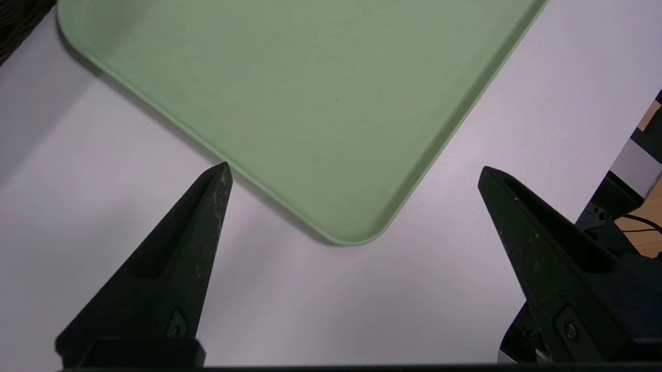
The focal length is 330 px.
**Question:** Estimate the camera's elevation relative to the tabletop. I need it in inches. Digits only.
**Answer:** 9.8

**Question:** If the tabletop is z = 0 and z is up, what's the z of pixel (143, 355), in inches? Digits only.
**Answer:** 7.3

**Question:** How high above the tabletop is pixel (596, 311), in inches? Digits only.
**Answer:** 7.4

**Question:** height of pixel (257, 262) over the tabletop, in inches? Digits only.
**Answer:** 0.0

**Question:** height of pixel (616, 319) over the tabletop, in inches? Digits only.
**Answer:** 7.6

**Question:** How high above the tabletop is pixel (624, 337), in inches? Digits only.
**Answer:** 7.7

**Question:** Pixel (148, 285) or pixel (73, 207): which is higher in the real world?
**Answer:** pixel (148, 285)

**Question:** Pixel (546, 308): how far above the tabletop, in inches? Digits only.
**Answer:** 6.8

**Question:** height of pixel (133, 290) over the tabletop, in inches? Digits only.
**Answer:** 6.8

